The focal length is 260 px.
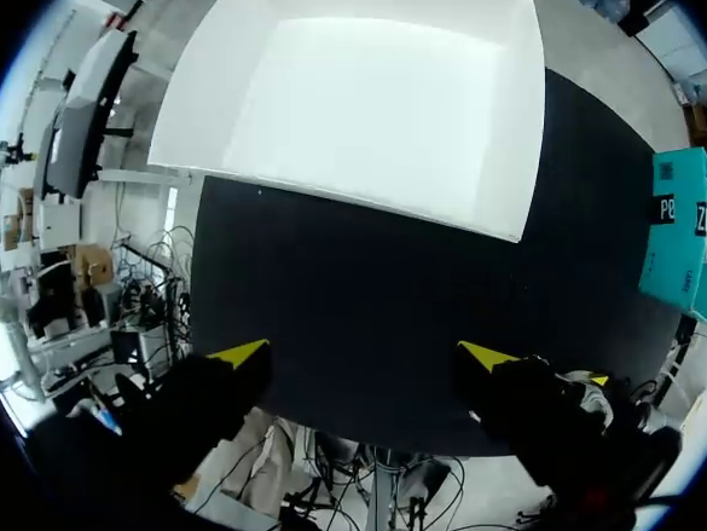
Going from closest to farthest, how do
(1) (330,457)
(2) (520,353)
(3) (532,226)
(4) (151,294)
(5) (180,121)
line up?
(5) (180,121) < (3) (532,226) < (2) (520,353) < (1) (330,457) < (4) (151,294)

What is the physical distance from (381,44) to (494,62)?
0.17 metres

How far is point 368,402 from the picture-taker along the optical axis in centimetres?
36.3

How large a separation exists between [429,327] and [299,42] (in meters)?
0.47

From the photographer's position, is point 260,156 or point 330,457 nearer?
point 260,156

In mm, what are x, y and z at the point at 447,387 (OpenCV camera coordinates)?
(142, 187, 337)

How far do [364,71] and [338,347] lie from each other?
391 millimetres

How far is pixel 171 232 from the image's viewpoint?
129.3cm

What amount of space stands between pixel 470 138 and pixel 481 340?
0.897 ft

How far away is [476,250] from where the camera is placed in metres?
0.30

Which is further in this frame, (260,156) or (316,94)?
(260,156)

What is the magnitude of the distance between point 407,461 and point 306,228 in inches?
47.21

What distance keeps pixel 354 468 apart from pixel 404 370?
42.35 inches

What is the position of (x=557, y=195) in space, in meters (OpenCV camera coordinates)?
(0.285, -0.096, 0.261)

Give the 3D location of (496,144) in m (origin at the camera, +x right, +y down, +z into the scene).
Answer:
(0.164, -0.138, 0.236)

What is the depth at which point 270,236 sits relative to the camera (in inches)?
13.40

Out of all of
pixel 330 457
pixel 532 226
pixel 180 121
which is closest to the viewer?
pixel 180 121

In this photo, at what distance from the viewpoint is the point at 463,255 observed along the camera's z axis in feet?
0.99

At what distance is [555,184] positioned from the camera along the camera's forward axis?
0.26m

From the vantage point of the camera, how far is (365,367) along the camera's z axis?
352 millimetres

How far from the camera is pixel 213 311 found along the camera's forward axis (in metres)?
0.39

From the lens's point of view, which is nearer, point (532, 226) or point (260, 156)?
point (532, 226)

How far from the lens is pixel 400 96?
10.85 inches
